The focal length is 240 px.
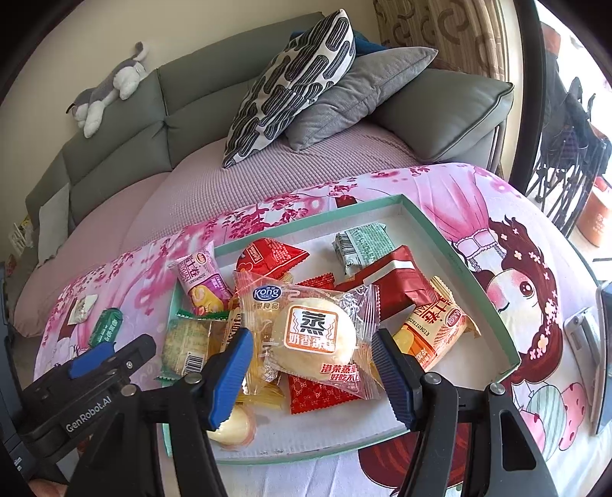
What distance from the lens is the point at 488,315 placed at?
0.16 m

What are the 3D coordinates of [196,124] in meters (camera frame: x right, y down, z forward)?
(-0.448, -0.572, 0.712)

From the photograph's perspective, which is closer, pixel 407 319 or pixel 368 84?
pixel 407 319

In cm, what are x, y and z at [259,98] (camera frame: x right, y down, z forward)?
(-10.4, -35.3, 38.2)

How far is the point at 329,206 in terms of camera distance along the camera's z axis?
0.31 metres

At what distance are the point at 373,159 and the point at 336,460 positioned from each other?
456 mm

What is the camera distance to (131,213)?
59.0cm

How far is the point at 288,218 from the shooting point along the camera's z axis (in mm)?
316

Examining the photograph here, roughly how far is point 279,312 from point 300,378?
0.215 ft

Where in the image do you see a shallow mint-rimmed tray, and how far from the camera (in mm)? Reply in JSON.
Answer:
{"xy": [463, 326], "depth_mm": 144}

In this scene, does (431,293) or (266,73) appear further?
(266,73)

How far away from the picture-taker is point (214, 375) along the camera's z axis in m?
0.08

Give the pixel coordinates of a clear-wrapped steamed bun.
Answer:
[314, 337]

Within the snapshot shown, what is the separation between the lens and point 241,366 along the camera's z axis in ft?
0.32

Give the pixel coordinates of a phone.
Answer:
[585,337]

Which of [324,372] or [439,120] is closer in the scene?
[324,372]

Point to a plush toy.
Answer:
[111, 92]

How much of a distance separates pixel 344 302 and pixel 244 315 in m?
0.07

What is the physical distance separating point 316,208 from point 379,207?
0.09 m

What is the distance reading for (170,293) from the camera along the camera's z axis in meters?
0.28

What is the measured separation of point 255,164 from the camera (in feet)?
1.46
